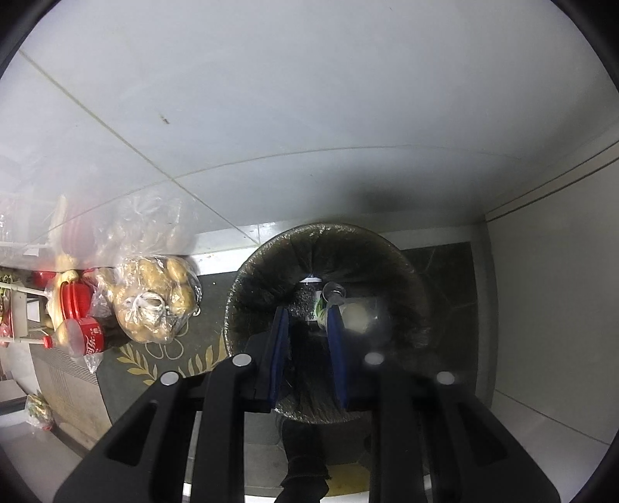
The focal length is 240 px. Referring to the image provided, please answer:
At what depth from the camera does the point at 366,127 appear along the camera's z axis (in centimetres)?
16.6

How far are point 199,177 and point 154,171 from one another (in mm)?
49

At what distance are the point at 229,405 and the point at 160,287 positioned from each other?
56.8 centimetres

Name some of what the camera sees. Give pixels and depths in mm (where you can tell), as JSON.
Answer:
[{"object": "patterned mat", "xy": [154, 360], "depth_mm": 572}, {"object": "cola bottle", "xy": [87, 338]}, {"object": "clear plastic bottle", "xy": [334, 292]}, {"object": "white rack", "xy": [19, 310]}, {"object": "round trash bin", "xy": [240, 278], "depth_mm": 295}]

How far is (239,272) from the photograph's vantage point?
296mm

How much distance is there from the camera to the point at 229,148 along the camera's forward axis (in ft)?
0.579

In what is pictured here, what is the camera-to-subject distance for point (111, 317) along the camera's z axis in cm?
52.2

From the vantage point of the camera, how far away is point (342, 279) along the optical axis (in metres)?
0.419

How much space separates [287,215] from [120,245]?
357mm

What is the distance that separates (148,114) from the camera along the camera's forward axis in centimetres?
11.0

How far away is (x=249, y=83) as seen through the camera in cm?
11.0

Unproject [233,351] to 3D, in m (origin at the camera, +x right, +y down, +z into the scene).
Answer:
(-0.094, 0.120, 0.282)

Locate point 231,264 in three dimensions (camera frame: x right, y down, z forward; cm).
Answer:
(-18.9, 1.5, 58.8)

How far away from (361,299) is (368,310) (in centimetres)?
2.3

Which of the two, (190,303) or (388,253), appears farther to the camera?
(190,303)

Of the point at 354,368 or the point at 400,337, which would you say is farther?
the point at 400,337

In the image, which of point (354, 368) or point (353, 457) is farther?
point (353, 457)

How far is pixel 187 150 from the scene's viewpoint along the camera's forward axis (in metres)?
0.164
